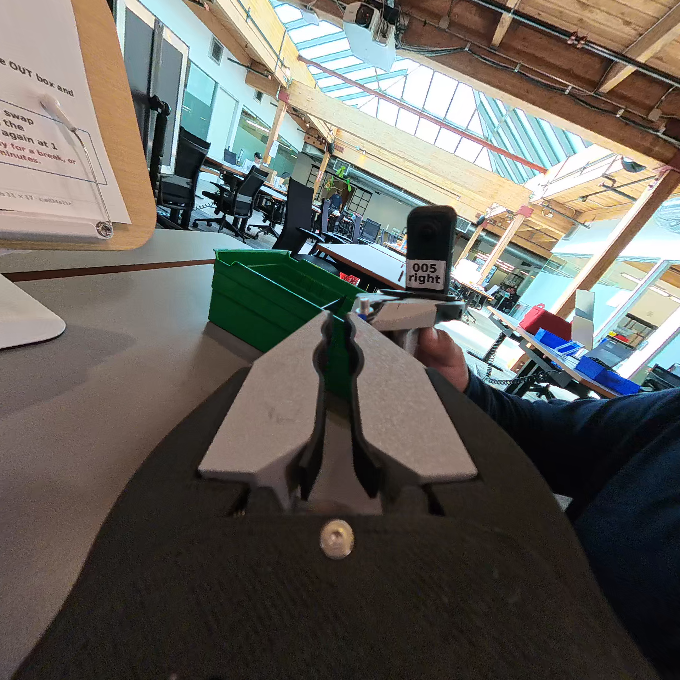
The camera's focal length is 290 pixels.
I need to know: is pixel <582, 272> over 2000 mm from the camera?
yes
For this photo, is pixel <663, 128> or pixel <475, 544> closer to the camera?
pixel <475, 544>
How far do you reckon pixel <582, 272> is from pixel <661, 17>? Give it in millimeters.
2322 mm
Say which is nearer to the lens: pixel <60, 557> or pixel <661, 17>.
pixel <60, 557>
